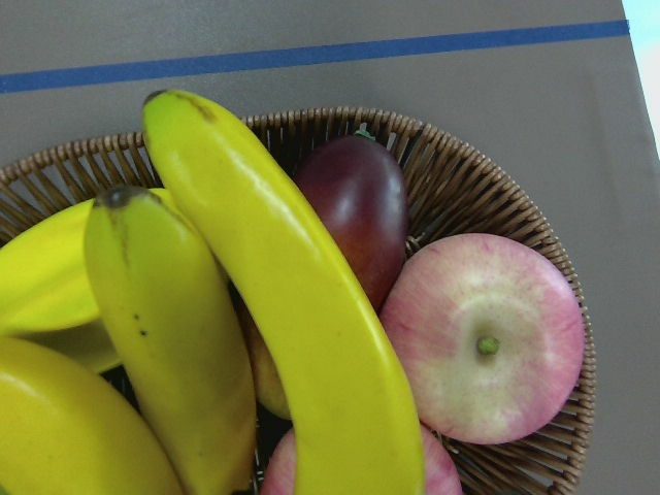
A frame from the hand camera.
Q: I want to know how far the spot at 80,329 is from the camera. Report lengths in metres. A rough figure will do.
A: 0.17 metres
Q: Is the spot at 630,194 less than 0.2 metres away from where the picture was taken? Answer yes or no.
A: No
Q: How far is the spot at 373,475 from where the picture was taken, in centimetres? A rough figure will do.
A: 14 centimetres
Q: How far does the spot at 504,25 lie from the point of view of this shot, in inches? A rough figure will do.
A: 11 inches
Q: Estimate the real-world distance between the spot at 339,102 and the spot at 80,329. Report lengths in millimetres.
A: 174 millimetres
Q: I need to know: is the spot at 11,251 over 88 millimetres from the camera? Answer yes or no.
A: Yes
